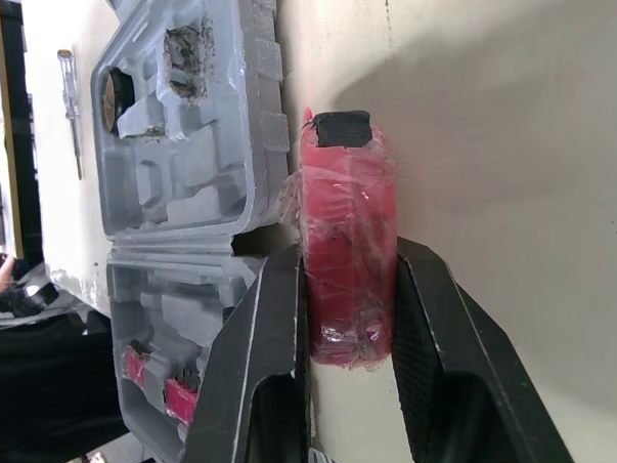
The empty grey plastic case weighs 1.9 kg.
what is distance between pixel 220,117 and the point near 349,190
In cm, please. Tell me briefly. Roughly 10.5 centimetres.
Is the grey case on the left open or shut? Open
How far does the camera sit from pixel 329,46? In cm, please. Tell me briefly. Depth: 12.6 centimetres.
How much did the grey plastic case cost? I can't tell the case's price from the photo.
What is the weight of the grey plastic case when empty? 1.9 kg
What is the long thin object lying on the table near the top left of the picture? A screwdriver
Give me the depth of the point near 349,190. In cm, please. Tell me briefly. Depth: 7.6 centimetres.
